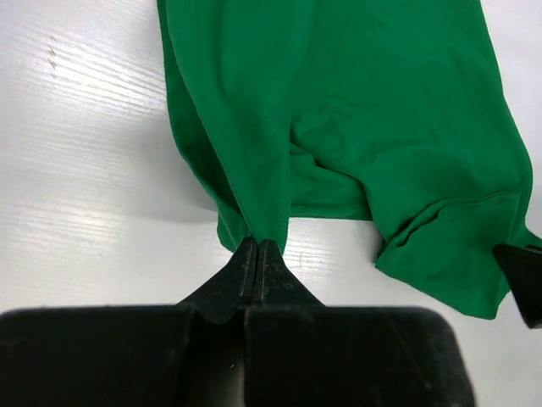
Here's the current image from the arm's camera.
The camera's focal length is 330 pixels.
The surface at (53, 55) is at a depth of 0.214 m.
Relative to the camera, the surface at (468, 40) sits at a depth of 0.299 m.
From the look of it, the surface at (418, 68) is 0.292 m from the camera.
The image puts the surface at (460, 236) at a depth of 0.350 m.
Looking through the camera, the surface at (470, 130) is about 0.321 m away.
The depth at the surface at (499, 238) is 0.358 m.
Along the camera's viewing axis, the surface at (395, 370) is 0.030 m out.
